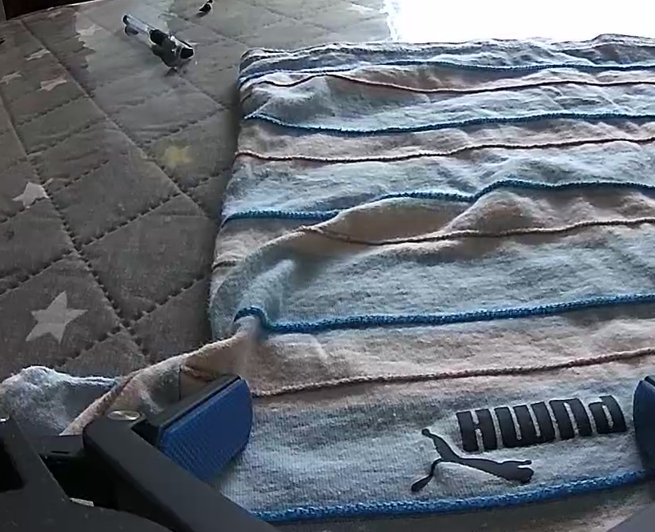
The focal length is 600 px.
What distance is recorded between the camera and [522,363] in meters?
0.165

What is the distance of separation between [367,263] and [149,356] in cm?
8.0

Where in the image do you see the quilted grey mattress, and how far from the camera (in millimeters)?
[38,187], 278 millimeters

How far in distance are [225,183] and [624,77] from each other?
23.8 cm

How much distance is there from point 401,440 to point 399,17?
1.143 ft

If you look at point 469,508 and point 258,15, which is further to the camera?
point 258,15

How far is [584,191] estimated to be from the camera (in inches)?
8.91

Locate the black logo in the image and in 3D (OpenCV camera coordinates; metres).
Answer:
(520, 433), at (0.049, 0.044, 0.146)

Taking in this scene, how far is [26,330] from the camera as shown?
0.202 metres

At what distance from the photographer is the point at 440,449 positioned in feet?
0.481

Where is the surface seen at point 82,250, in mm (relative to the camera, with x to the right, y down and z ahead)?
(-102, -5, 233)

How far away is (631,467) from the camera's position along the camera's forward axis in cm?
13.1

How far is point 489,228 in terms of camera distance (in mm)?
214

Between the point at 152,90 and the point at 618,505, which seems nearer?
the point at 618,505

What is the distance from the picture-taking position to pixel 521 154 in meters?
0.252

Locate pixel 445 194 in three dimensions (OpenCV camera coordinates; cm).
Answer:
(4.6, -2.8, 23.1)

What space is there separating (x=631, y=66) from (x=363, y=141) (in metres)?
0.186

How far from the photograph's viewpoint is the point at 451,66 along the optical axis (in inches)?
12.70

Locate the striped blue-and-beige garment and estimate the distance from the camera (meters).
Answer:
(600, 187), 0.226 meters

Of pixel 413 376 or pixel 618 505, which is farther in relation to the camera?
pixel 413 376
